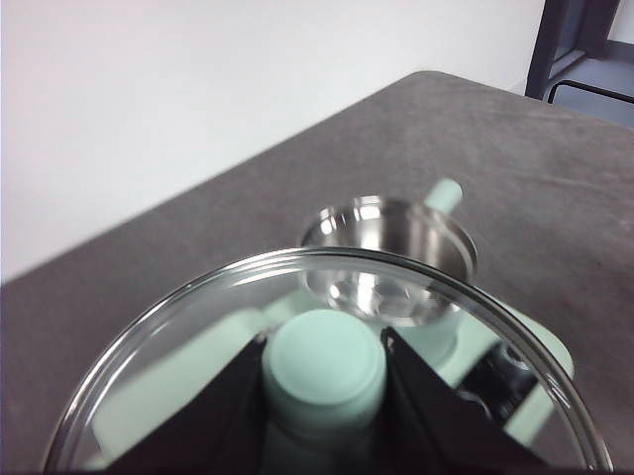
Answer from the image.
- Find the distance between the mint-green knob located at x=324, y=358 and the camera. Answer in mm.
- around 106 mm
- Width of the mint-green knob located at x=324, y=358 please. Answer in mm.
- around 28 mm
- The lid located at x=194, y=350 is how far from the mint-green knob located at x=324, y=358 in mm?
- around 86 mm
